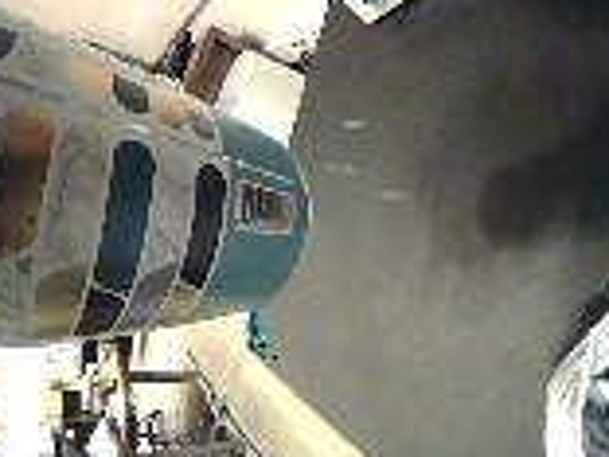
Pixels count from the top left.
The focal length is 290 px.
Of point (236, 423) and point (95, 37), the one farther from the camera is point (236, 423).
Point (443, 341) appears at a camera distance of 25.1 cm.
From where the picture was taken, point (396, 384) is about 27.6 cm away.
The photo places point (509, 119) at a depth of 23.1 cm.
